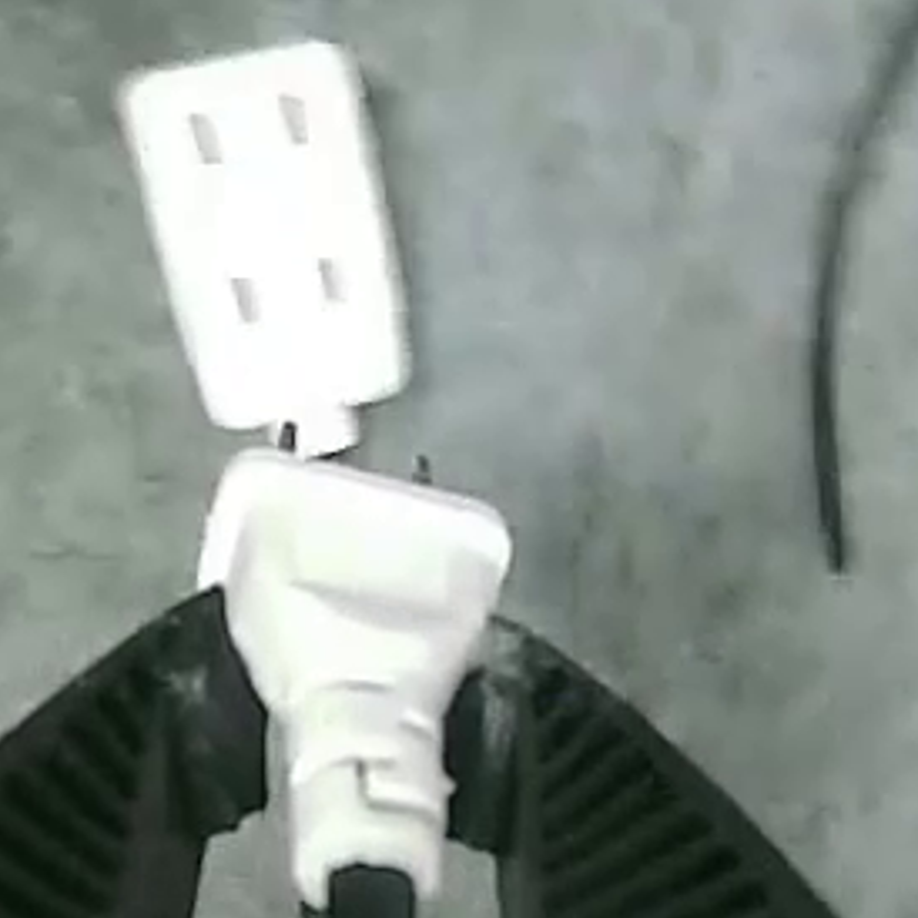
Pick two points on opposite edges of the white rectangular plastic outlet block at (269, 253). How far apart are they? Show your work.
Physical size ~ 3.2 cm
Opposite edges: (162, 280), (390, 223)
Size in the image = sqrt((390 - 162)**2 + (280 - 223)**2) = 235 px
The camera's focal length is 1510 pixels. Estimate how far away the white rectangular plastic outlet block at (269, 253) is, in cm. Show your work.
Distance from the camera = focal length * physical size / size in the image = 1510 * 3.2 / 235 = 20.6 cm
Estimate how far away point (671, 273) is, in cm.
23.7
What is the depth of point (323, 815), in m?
0.107
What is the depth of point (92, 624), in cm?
23.0
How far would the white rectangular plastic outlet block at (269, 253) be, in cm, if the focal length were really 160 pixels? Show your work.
Distance from the camera = focal length * physical size / size in the image = 160 * 3.2 / 235 = 2.2 cm
